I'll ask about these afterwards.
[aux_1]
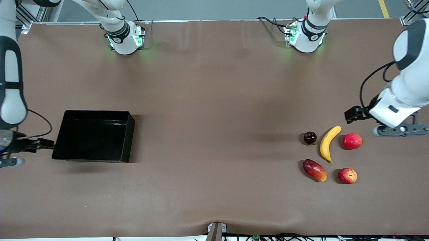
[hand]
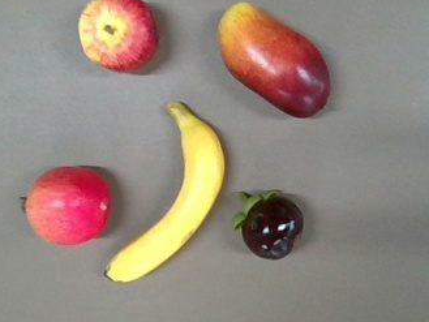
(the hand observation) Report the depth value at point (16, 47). 513 millimeters or so.
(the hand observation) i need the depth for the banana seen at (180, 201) Depth: 483 millimeters.
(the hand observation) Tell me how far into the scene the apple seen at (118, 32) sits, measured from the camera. Depth: 439 millimeters.
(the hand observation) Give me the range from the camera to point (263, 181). 508 millimeters.
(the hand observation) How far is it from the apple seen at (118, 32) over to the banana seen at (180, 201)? About 164 millimeters.
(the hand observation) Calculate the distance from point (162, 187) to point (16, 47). Somewhere around 205 millimeters.
